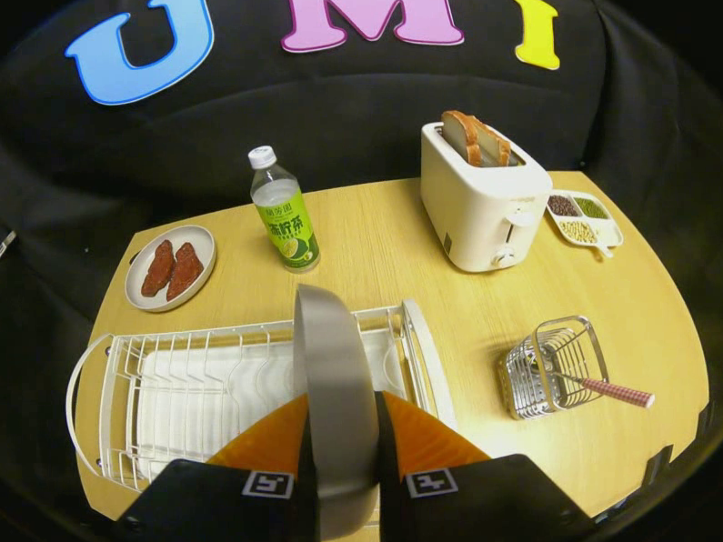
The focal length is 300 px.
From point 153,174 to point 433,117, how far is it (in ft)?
2.00

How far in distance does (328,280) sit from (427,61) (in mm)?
517

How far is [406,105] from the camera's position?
509 millimetres

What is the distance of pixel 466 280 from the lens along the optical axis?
0.40m

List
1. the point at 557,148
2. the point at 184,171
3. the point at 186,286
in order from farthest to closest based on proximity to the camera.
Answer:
1. the point at 557,148
2. the point at 184,171
3. the point at 186,286

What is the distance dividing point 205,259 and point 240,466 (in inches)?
18.11

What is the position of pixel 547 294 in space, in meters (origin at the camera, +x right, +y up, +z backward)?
(0.272, -0.037, -0.373)

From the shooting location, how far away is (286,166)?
57.2 centimetres

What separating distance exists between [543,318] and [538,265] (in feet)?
0.36

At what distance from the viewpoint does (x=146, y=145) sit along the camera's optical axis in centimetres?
42.8

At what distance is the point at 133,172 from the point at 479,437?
0.79 metres

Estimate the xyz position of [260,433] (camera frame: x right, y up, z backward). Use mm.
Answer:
(-38, -71, -93)

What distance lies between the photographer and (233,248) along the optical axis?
0.49m

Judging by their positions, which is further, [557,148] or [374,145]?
[557,148]

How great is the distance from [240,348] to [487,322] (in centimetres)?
31.3

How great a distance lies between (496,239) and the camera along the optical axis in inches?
13.56

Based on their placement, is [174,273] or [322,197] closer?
[174,273]

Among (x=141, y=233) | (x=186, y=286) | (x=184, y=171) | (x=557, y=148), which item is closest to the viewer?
(x=186, y=286)

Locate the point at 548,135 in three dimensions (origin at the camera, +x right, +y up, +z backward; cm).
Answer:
(52.8, 43.9, -62.7)

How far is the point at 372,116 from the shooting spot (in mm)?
519

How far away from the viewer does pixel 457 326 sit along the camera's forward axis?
356mm

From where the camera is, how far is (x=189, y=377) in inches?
12.59
